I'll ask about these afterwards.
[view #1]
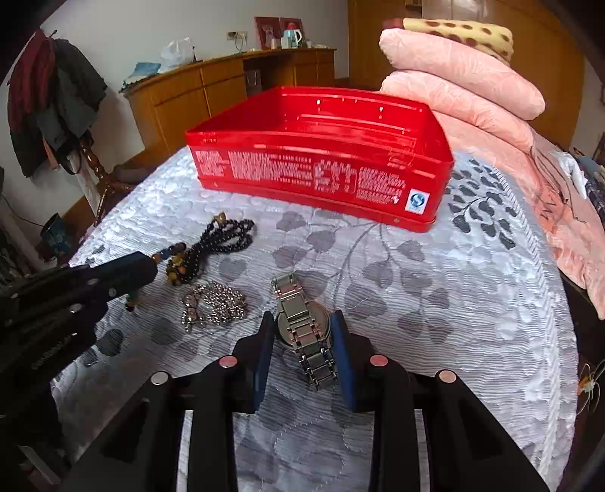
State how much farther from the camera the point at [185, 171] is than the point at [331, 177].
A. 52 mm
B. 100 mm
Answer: B.
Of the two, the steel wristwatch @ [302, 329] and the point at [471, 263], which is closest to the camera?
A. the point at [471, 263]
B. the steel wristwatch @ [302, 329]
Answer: B.
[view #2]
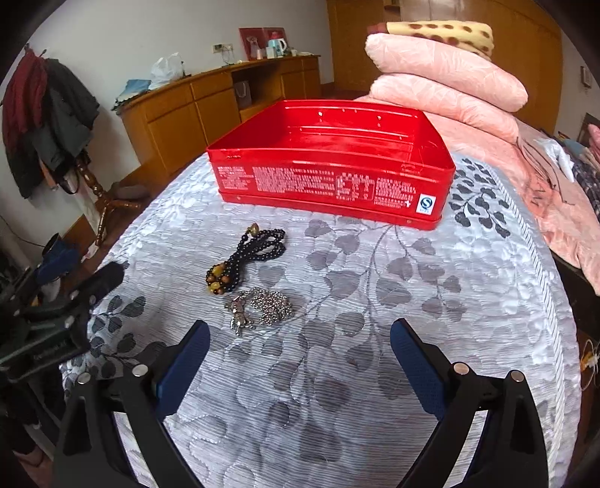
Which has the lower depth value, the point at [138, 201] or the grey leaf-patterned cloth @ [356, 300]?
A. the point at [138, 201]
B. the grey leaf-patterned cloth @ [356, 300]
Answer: B.
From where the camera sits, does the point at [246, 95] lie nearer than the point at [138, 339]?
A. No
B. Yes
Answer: A.
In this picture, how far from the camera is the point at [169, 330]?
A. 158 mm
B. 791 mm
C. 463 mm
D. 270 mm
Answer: A.
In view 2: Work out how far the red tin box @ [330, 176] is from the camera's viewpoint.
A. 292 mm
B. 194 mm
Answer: B.
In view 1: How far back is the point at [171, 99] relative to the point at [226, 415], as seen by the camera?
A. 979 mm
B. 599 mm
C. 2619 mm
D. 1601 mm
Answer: A.
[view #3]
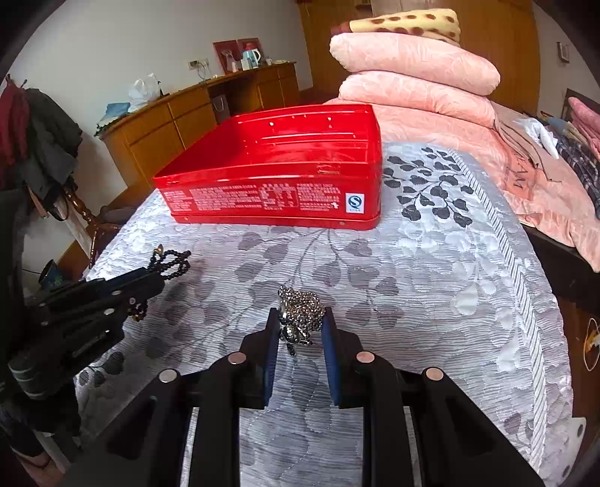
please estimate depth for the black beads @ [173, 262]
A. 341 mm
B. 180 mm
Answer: B.
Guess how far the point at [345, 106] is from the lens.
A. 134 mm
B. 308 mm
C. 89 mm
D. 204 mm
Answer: B.
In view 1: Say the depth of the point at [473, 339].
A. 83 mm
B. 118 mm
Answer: B.
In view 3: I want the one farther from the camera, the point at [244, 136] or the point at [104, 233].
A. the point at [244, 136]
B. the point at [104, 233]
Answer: B.
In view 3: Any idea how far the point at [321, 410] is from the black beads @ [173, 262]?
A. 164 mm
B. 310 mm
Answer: A.
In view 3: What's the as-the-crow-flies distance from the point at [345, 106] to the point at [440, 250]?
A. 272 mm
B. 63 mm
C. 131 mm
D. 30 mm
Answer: A.
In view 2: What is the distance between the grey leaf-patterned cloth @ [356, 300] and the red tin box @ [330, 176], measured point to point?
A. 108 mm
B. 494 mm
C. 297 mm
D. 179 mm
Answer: A.
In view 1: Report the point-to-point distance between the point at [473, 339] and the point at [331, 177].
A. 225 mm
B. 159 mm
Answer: B.
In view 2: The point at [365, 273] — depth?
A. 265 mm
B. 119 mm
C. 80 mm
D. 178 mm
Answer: D.
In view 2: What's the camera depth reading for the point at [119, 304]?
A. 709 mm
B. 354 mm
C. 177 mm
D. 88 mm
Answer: C.
